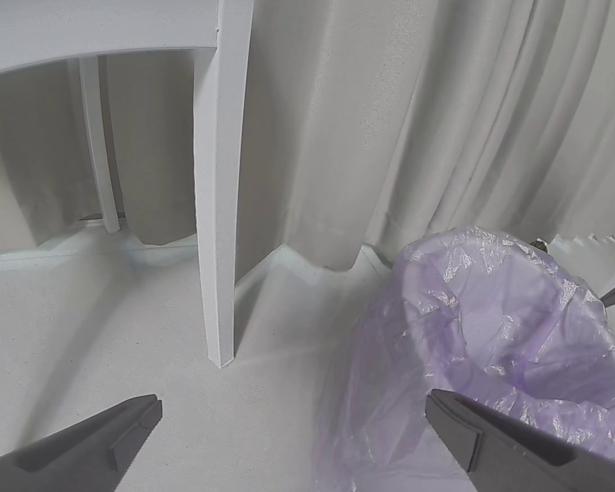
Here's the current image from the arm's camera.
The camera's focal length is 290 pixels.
From where the camera sits, does the surface at [312, 197] lie nearer than the surface at [401, 55]?
(A) Yes
(B) No
-> B
What distance separates the surface at [190, 280] from the surface at [501, 337]?
(A) 9.2 inches
(B) 18.1 inches
(C) 4.7 inches
(D) 2.4 inches
-> B
Has the surface at [190, 280] got more than 10 inches of space between it and the camera?
(A) No
(B) Yes
-> B
How far does the surface at [144, 319] lie from the point of view of this shot?
(A) 3.8 inches
(B) 7.6 inches
(C) 30.8 inches
(D) 15.3 inches
-> D
Based on this photo, what's the distance between the surface at [183, 1] and the surface at [401, 55]?
(A) 11.9 inches
(B) 8.0 inches
(C) 5.4 inches
-> A
Where along the depth axis is the surface at [501, 337], counting from the camera?
(A) 11.3 inches
(B) 4.1 inches
(C) 18.6 inches
(D) 6.8 inches
-> A
In this picture, how far from the camera is the surface at [164, 144]?
(A) 14.9 inches
(B) 10.6 inches
-> A
depth from camera for the surface at [183, 1]
(A) 4.3 inches
(B) 1.9 inches
(C) 2.9 inches
(D) 6.5 inches
-> A
